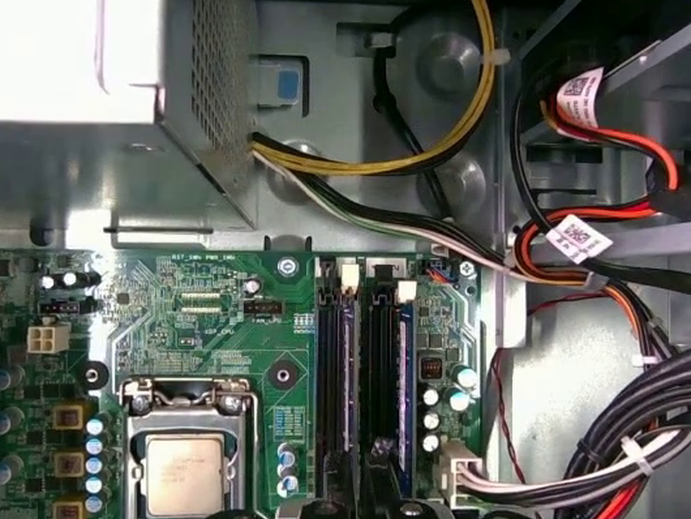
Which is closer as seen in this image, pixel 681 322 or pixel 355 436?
pixel 681 322

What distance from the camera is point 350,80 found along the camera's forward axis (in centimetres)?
22.3

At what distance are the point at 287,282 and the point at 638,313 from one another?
0.130 m

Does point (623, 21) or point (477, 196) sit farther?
point (477, 196)

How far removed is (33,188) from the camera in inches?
4.54

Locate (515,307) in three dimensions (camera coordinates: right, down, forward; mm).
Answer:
(72, 20, 221)

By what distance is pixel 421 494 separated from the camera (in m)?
0.199

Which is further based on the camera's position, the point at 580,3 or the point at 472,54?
the point at 472,54

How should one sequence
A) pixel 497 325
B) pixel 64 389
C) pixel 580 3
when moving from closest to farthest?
pixel 580 3
pixel 64 389
pixel 497 325

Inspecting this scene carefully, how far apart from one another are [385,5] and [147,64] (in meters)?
0.185

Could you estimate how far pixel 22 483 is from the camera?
194mm

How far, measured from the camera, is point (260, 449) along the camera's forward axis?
0.203 metres

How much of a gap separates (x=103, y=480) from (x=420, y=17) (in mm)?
231

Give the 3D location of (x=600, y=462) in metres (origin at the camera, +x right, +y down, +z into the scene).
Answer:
(0.082, 0.066, 0.167)

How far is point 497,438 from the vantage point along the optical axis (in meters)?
0.222

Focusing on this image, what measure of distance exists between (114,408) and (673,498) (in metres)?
0.250

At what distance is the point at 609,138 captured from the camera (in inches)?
5.97

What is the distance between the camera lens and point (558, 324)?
0.233 meters

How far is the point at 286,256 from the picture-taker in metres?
0.207

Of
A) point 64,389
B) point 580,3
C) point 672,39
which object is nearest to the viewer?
point 672,39

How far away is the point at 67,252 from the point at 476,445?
18.2cm

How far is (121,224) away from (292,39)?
0.347ft

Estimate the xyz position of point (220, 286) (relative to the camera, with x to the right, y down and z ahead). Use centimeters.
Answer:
(-5.0, 1.1, 20.4)
